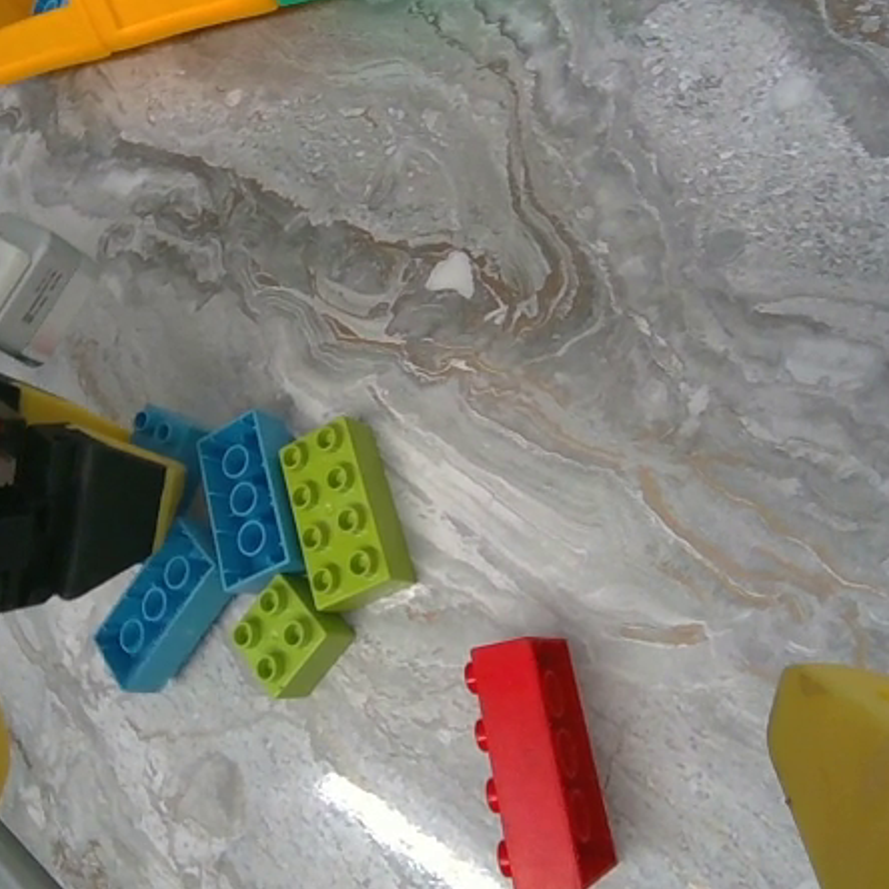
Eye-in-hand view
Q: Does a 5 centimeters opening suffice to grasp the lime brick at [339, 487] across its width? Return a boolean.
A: true
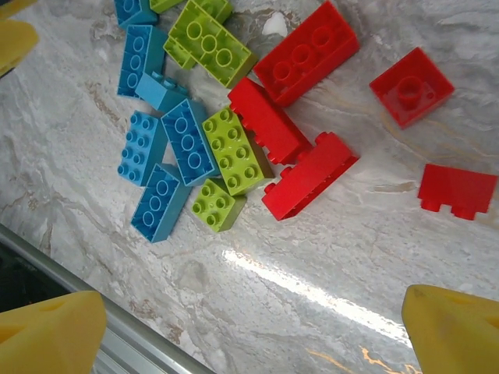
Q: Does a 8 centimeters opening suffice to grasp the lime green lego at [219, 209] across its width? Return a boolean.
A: true
